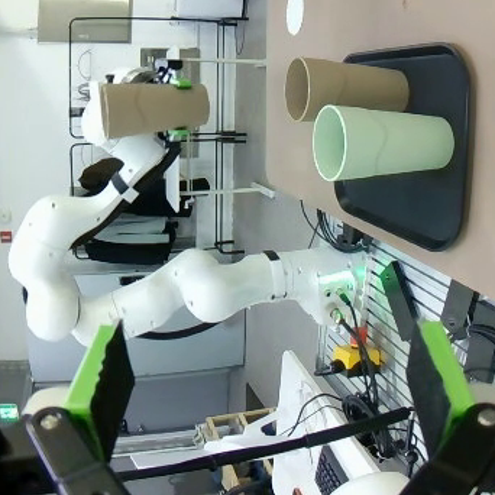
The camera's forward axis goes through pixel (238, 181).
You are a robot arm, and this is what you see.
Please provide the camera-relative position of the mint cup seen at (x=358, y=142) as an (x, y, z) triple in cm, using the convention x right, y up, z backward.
(13.0, 4.3, -54.9)
